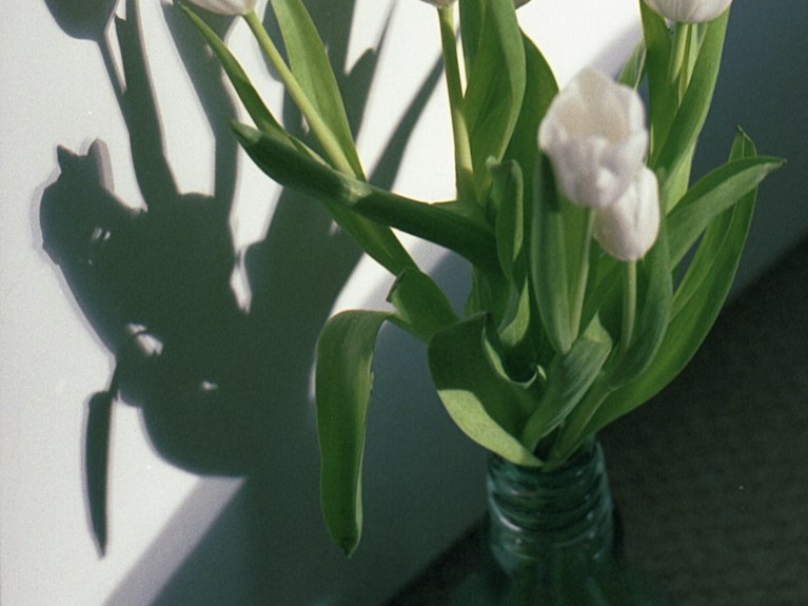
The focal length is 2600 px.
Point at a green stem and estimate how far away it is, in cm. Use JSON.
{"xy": [456, 104], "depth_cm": 113.4}
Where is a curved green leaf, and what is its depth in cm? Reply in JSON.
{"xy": [691, 303], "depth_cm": 118.5}
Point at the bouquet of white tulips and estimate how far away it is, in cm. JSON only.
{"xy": [518, 164], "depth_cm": 110.7}
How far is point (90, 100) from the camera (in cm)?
109.1
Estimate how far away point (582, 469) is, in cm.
119.0
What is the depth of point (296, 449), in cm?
129.3
